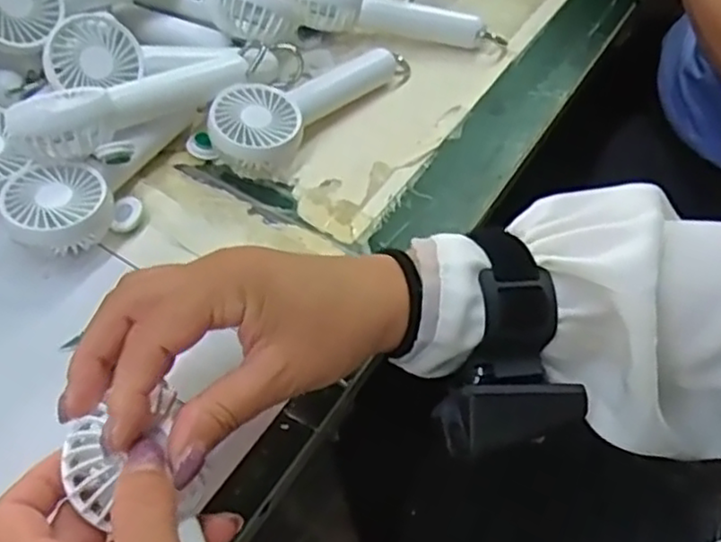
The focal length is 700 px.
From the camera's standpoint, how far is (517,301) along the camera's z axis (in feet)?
1.022

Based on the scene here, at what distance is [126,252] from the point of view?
0.413 metres

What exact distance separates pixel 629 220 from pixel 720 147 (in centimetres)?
32.9

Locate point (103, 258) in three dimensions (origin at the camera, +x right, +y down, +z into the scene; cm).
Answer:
(-15.0, -0.7, 41.0)

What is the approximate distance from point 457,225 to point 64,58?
263mm

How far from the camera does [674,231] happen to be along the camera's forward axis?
13.59 inches

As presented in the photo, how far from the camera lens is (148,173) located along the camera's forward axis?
1.464ft

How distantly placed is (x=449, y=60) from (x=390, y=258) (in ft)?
0.895

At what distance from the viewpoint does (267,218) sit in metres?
0.431

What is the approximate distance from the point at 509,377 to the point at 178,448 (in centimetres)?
14.9

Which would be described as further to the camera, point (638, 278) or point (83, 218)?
point (83, 218)

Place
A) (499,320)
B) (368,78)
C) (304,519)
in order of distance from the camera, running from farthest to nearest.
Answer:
(304,519) > (368,78) > (499,320)

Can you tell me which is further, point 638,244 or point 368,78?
point 368,78

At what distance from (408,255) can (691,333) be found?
5.45 inches

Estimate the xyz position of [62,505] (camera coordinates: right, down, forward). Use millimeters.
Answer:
(-116, 91, 273)

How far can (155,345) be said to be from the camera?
0.262 metres

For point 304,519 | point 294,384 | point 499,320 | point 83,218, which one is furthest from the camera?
point 304,519

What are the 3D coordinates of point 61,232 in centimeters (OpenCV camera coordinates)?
(-16.1, -2.1, 37.8)

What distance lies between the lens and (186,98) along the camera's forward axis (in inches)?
17.47

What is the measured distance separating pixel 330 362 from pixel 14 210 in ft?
0.696

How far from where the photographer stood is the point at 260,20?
0.483 metres

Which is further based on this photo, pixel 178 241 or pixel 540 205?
pixel 178 241

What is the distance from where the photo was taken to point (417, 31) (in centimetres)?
53.3
